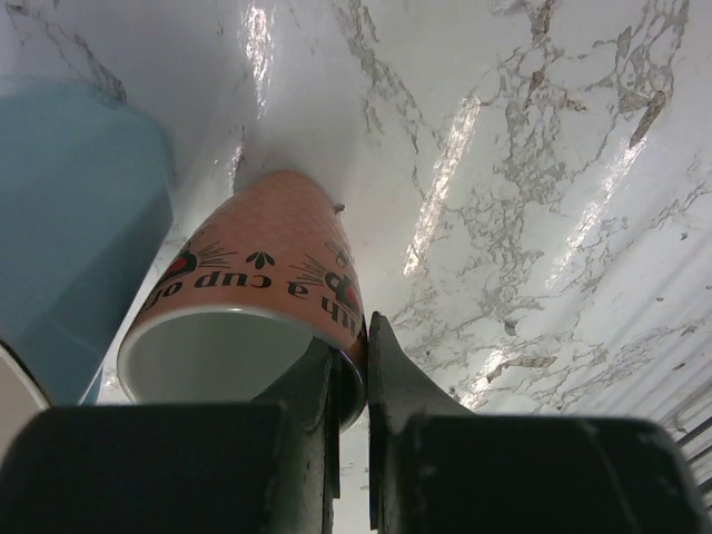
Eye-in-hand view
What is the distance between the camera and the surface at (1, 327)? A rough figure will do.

0.08 m

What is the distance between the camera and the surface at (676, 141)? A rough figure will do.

0.17 m

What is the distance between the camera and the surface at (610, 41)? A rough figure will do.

0.15 m

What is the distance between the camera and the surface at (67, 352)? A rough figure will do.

0.09 m

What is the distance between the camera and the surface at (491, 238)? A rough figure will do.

0.20 m

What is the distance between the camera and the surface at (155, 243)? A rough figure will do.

0.14 m

